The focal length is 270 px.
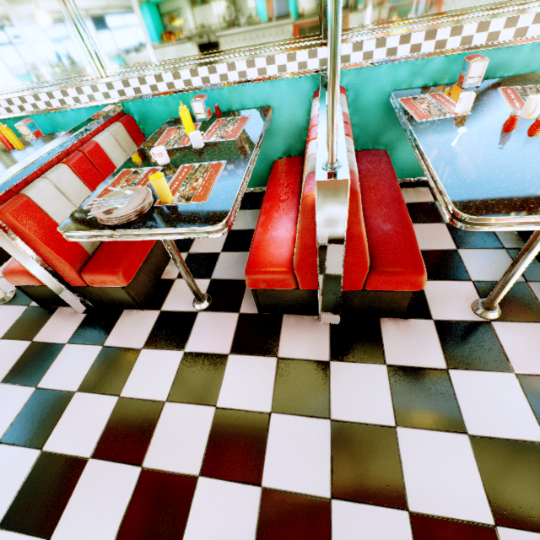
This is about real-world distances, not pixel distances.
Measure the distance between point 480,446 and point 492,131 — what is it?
1667 mm

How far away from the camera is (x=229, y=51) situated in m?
2.19

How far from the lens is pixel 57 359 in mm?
2016

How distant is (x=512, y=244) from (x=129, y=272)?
116 inches

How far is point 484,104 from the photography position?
1773 millimetres

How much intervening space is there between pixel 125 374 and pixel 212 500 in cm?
98

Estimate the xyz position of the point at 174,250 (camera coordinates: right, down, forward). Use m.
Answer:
(-0.61, -0.13, 1.73)

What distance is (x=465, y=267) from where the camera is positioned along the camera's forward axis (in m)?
2.02

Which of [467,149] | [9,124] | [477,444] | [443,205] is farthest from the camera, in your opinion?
[9,124]

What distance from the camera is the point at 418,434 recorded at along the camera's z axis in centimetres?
138

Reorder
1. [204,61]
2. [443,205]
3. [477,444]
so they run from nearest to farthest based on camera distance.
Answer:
[443,205]
[477,444]
[204,61]

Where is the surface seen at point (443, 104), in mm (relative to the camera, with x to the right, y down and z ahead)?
(1203, -1150, 1873)

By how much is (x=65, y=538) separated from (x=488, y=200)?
249 centimetres

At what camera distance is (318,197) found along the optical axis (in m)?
1.16

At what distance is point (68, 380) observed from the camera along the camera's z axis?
74.1 inches

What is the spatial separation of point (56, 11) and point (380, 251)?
3.11 m

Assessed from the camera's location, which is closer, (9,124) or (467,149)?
(467,149)

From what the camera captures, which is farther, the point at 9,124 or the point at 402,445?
the point at 9,124

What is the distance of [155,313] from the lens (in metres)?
2.17

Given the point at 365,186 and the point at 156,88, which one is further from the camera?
the point at 156,88

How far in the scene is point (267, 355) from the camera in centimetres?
179

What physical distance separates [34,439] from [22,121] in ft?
9.48

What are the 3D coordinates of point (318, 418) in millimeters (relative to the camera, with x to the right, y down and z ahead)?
(268, 821, 1489)
